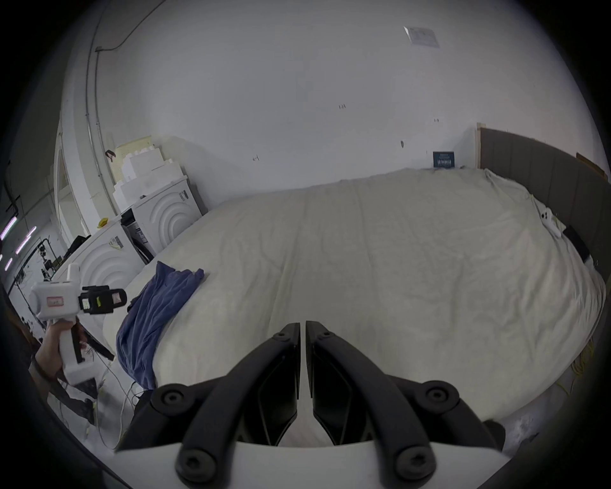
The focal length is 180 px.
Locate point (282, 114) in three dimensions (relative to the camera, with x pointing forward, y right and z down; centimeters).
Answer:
(96.1, -14.7, -83.8)

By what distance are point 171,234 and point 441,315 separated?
1435 millimetres

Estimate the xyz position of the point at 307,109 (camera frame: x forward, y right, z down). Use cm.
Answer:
(92.6, 1.1, -83.9)

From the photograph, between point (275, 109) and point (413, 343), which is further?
point (275, 109)

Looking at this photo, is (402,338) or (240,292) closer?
(402,338)

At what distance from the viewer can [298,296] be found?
38.9cm

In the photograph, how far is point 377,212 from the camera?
604 millimetres

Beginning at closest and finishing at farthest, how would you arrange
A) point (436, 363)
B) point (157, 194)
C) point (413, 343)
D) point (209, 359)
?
point (436, 363) < point (413, 343) < point (209, 359) < point (157, 194)

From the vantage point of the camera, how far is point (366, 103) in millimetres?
840

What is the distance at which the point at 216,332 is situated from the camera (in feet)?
1.131

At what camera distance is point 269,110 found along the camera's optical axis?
0.955 meters

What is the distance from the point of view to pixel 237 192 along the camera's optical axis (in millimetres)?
1331

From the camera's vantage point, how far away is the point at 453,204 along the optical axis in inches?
20.43

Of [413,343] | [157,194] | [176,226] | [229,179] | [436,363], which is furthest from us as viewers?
[229,179]

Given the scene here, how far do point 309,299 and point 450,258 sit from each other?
35.5cm

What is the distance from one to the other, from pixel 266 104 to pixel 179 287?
1152 millimetres

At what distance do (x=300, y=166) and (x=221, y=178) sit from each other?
655 mm

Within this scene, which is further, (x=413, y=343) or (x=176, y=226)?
(x=176, y=226)

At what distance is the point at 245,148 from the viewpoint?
3.692 ft

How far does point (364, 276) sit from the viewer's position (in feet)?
1.272

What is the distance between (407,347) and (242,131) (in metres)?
1.400

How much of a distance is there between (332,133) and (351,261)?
0.920 m

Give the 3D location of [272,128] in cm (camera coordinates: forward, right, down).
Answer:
(102.4, -22.1, -76.5)
